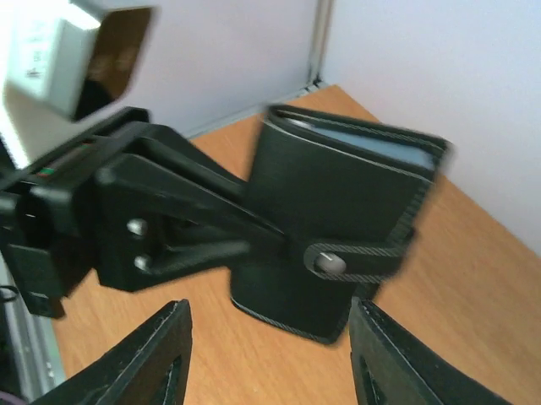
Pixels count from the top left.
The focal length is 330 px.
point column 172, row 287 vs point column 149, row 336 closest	Point column 149, row 336
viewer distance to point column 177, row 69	0.63 m
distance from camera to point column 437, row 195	0.61 m
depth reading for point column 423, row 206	0.13 m
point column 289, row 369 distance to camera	0.44 m
